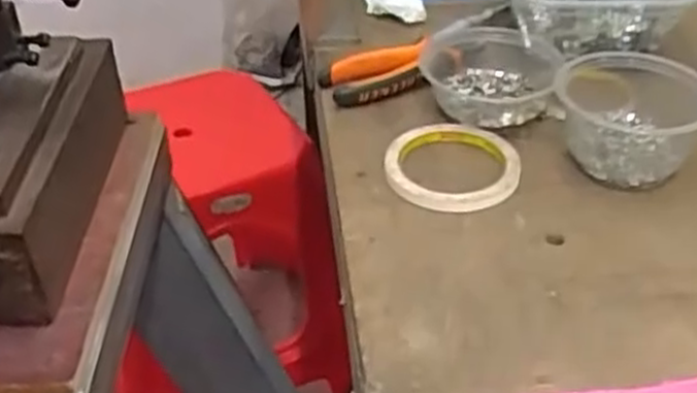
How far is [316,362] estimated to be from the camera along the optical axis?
1.19 meters

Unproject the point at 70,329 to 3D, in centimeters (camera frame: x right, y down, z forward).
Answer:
(-17.1, 8.3, 54.8)

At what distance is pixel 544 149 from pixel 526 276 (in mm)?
158

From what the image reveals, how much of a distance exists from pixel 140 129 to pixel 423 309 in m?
0.34

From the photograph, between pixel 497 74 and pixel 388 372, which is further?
pixel 497 74

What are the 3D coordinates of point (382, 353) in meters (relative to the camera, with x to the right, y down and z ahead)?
(0.020, 0.089, 0.475)

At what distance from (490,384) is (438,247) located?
0.12 meters

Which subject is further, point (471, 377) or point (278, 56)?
point (278, 56)

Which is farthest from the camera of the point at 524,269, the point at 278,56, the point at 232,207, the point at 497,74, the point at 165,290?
the point at 278,56

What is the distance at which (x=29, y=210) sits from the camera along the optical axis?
20.52 inches

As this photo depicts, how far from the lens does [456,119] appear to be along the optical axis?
0.63 m

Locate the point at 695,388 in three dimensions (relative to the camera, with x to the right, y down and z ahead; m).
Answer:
(0.184, 0.102, 0.424)

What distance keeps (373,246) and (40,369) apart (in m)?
0.21

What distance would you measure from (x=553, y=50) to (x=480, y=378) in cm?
33.6

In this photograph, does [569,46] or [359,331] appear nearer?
[359,331]

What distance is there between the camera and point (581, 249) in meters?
0.53

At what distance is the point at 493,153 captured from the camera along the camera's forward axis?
610 millimetres

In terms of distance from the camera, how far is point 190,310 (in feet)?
2.85

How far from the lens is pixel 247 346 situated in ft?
2.95

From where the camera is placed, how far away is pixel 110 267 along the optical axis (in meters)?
0.60

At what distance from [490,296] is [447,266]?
34 mm

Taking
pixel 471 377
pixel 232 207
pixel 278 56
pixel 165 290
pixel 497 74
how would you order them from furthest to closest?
pixel 278 56 > pixel 232 207 > pixel 165 290 > pixel 497 74 > pixel 471 377

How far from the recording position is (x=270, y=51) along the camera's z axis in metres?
1.73
